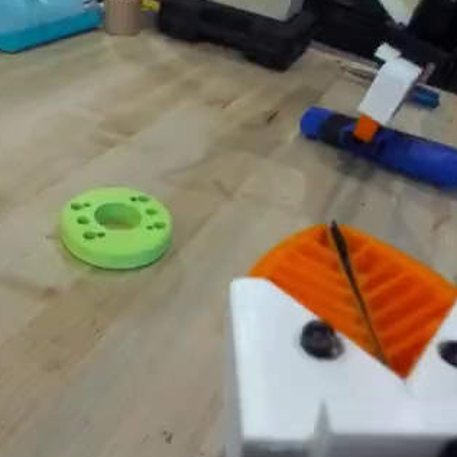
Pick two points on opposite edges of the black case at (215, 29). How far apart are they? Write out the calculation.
True size ≈ 24.4 cm
Endpoints: (157, 21), (309, 43)
Size in the image = √((309 - 157)² + (43 - 21)²) = 154 px
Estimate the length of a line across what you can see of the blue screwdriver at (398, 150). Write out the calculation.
True size ≈ 4.1 cm
Endpoints: (392, 169), (404, 134)
Size in the image = √((404 - 392)² + (169 - 134)²) = 37 px
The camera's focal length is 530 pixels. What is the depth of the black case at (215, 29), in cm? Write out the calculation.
Distance = focal length × true size / size in the image = 530 × 24.4 / 154 = 84.0 cm
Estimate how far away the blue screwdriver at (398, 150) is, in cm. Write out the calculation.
Distance = focal length × true size / size in the image = 530 × 4.1 / 37 = 58.7 cm
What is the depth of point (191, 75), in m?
0.72
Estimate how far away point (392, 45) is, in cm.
50.7
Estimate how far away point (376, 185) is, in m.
0.57
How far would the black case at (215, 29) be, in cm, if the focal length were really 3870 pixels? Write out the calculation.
Distance = focal length × true size / size in the image = 3870 × 24.4 / 154 = 613.2 cm
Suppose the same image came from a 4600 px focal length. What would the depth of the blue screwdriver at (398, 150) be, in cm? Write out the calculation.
Distance = focal length × true size / size in the image = 4600 × 4.1 / 37 = 509.7 cm
